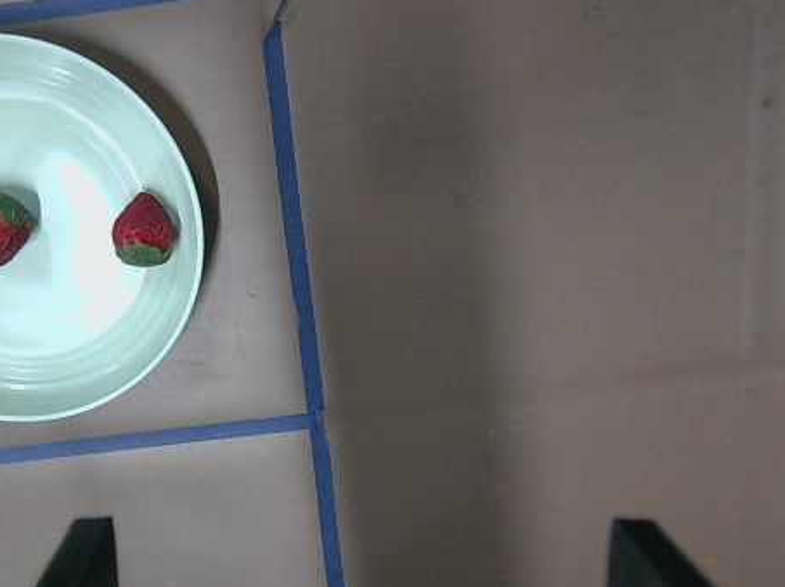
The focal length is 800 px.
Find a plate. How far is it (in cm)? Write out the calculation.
Position in the image: (44, 336)
Edge pixels: (6, 35), (6, 419)
Size in the image = 419 − 35 = 384 px
Actual size ≈ 19.8 cm
Depth = focal length × actual size / size in the image = 800 × 19.8 / 384 = 41.2 cm
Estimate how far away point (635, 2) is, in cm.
39.4
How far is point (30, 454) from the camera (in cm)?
45.5
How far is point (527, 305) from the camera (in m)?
0.434
